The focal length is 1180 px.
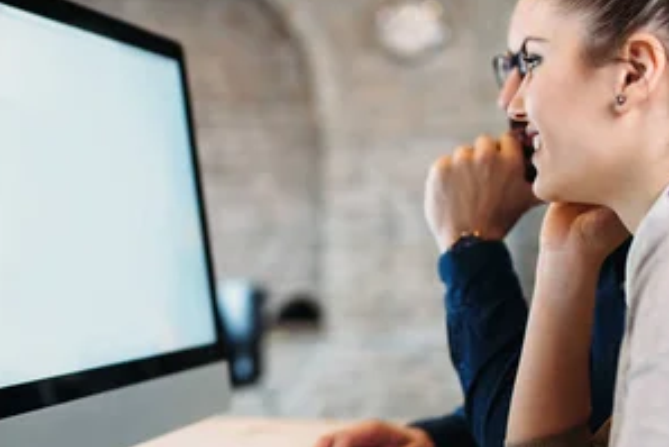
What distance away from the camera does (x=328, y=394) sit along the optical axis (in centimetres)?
551

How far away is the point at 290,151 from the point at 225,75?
50cm

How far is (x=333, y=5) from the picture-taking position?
18.3ft

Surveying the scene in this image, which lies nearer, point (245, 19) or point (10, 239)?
point (10, 239)

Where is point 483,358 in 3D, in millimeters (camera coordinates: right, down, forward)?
(149, 135, 1187)

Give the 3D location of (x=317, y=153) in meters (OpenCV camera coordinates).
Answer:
(-0.08, -0.34, 5.81)

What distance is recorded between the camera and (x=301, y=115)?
5819 millimetres

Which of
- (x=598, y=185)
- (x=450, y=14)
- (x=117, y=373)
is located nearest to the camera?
(x=598, y=185)

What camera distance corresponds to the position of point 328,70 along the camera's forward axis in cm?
559

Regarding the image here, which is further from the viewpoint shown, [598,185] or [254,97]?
[254,97]

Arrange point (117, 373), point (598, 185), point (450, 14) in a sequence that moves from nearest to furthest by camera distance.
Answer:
point (598, 185), point (117, 373), point (450, 14)

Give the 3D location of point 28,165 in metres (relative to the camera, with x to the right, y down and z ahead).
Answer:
(-0.28, -0.05, 1.06)

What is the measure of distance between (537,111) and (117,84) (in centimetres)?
50

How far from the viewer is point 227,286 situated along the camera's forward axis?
513 cm

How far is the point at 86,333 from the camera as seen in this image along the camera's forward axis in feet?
3.68

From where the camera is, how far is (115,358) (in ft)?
3.85

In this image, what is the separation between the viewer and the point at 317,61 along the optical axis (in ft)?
18.4

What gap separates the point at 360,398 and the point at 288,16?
1.84 metres

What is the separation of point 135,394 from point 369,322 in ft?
14.3

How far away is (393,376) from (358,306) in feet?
1.20

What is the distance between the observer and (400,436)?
4.46 ft

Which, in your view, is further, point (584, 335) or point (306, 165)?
point (306, 165)

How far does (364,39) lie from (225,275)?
1.35 metres
